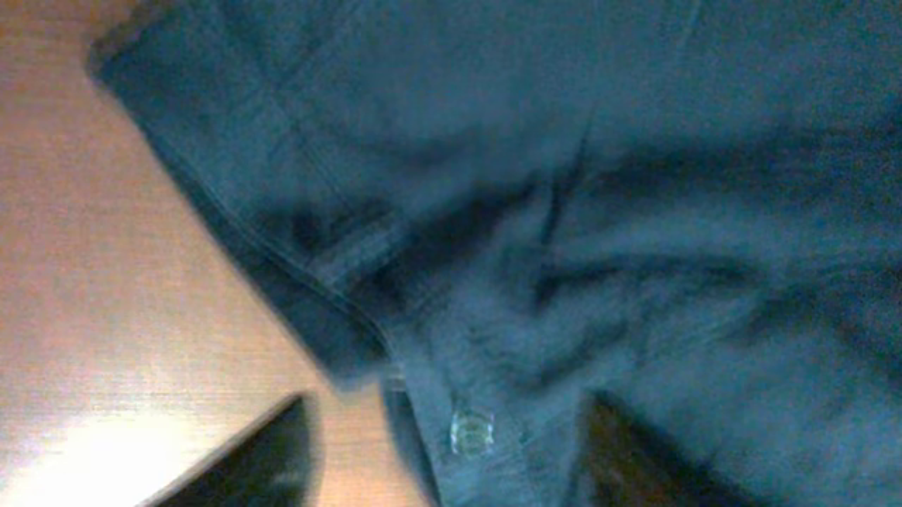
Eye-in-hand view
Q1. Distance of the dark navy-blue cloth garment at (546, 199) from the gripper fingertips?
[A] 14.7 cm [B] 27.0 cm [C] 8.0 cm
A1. A

